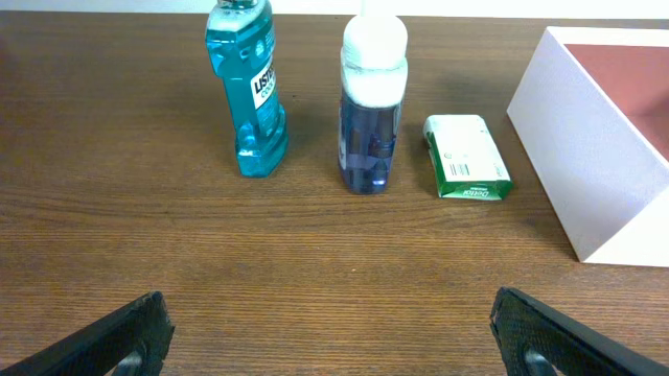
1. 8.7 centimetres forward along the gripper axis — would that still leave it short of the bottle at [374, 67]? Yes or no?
yes
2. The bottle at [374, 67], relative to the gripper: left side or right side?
right
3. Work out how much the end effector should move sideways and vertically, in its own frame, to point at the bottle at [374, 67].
right: 2.5 centimetres, then up: 4.7 centimetres
